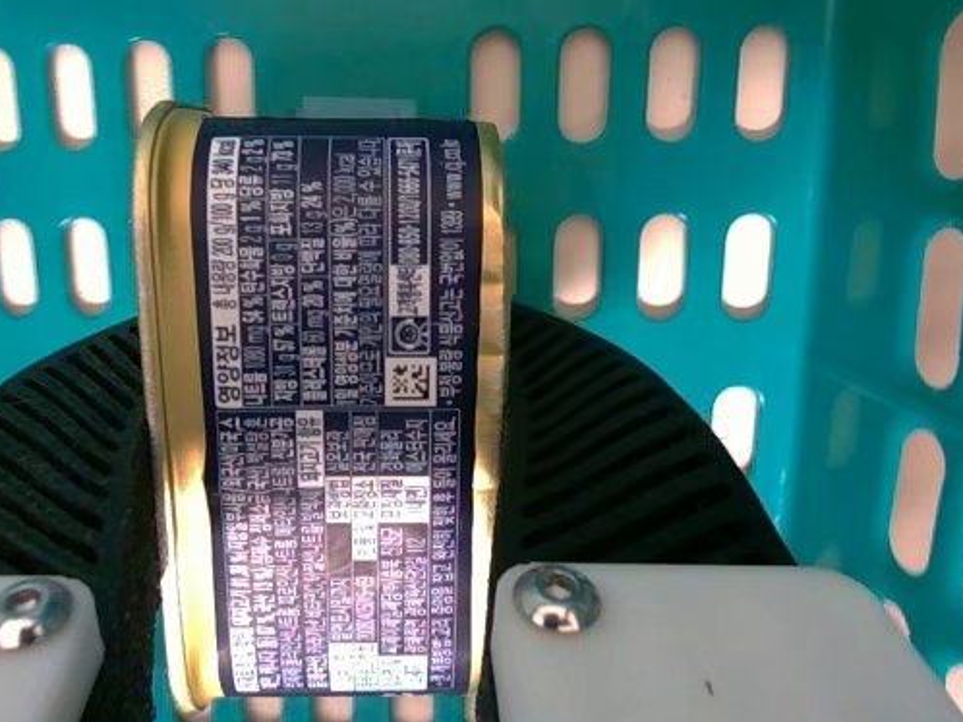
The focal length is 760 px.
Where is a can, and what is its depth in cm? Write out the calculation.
Pixel: (339, 411)
Edges: (297, 696), (327, 120)
Size in the image = sqrt((327 - 297)^2 + (696 - 120)^2) = 577 px
Physical size ≈ 8.6 cm
Depth = focal length * physical size / size in the image = 760 * 8.6 / 577 = 11.3 cm
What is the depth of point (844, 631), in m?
0.064
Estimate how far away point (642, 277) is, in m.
0.161
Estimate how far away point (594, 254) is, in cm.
16.1
